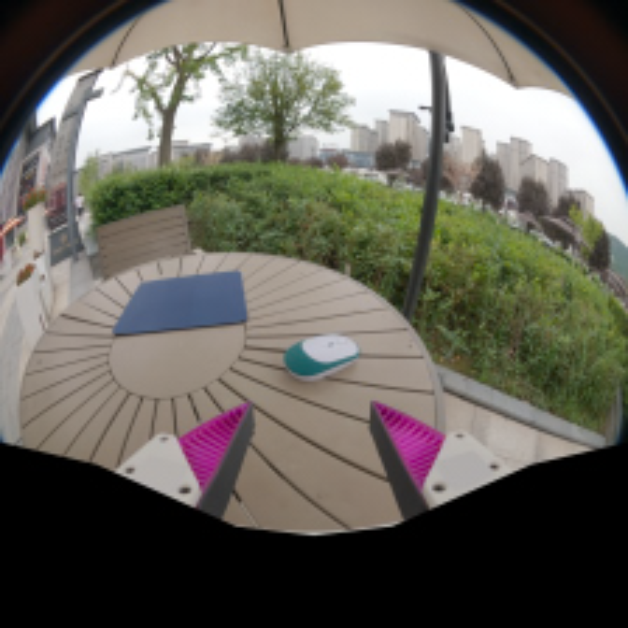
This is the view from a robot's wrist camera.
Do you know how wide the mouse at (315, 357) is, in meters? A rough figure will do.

~0.05 meters

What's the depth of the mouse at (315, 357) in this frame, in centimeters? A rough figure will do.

~29 centimeters

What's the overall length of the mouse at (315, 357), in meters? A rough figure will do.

~0.10 meters

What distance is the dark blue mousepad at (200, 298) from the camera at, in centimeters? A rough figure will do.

~43 centimeters

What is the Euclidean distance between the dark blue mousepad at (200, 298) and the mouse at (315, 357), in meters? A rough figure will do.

~0.27 meters

